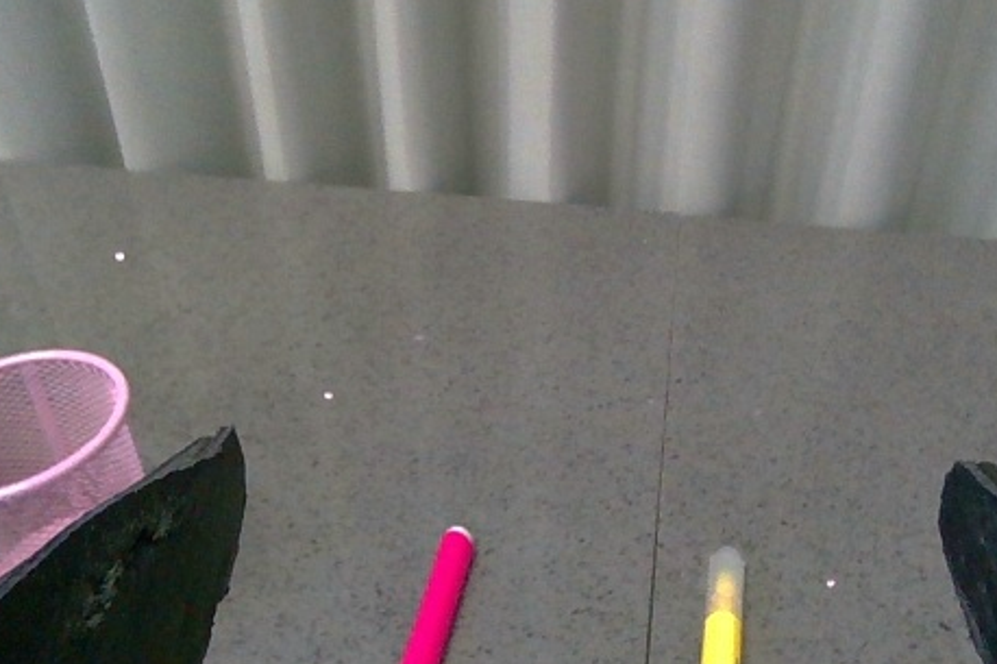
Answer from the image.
How far away along the pointing direction is the cup from the gripper fingertips? Answer in millimeters. Just the number.

210

Along the gripper's forward direction, how far do the fingertips have left to the pink pen? Answer in millimeters. Just the number.

157

I need to point straight at the pink pen. How much left/right, how much up/down? Answer in millimeters.

left: 51 and down: 230

You're trying to reach the cup. Move left or right?

left

